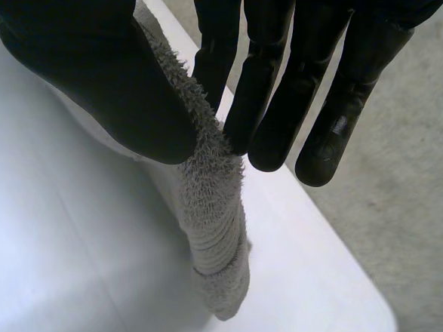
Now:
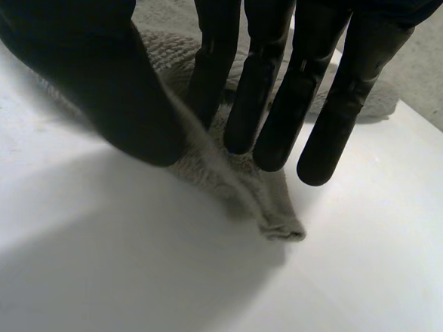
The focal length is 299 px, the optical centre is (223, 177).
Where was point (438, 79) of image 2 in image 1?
[339, 196]
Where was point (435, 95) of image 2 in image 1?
[336, 207]
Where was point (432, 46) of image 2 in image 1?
[338, 172]
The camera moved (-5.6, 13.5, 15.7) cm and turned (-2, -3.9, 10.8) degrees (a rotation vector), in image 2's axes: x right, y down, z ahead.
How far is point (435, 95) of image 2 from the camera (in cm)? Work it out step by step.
Match in image 1: (336, 207)
Lens distortion: small
With the camera's turn undone = (336, 207) rotated by (2, 3.9, -10.8) degrees = (362, 173)
Disparity in y = 173 − 95 = 78 px
Pixels from centre = 173 − 177 = -4 px
Depth = (focal length × move down − pixels from centre × move ahead) / disparity = (299 × 13.5 − (-4) × 15.7) / 78 = (4036.5 − (-62.8)) / 78 = 4099.3 / 78 = 52.6 cm
